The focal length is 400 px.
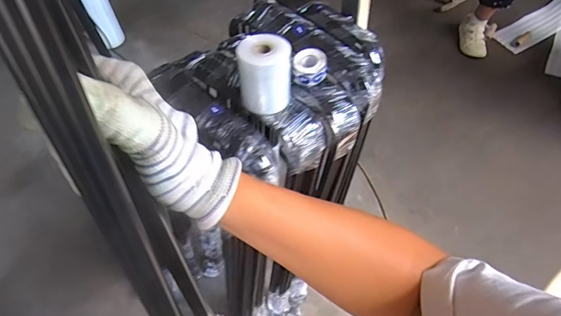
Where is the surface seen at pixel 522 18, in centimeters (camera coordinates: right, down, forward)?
(128.7, -74.2, 214.8)

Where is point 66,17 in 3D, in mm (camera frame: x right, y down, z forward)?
(-709, -465, 1336)

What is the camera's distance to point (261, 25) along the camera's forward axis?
80.4cm

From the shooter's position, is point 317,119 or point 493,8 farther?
point 493,8

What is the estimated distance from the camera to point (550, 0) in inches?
84.46

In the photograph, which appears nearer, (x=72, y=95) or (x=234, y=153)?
(x=234, y=153)

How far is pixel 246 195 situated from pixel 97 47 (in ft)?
4.56

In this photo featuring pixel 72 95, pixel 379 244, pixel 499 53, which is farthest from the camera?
pixel 499 53

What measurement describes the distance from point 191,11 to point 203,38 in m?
0.29

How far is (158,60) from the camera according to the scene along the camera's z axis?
1.97 m

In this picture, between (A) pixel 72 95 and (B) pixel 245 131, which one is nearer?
(B) pixel 245 131

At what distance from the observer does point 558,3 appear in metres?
2.02

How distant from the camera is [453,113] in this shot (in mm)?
1739

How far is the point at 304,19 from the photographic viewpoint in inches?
30.88

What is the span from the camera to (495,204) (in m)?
1.75

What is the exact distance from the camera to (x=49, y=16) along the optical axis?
133.5 cm

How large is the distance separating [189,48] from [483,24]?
1.45m

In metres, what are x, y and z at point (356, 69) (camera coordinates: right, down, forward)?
(0.135, -0.157, 0.715)

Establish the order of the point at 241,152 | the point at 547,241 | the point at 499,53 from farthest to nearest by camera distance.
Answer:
the point at 499,53
the point at 547,241
the point at 241,152

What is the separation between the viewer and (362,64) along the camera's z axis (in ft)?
2.35

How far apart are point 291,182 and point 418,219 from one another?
33.01 inches

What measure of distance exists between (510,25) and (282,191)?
7.591 ft

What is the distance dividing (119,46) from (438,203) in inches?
67.81
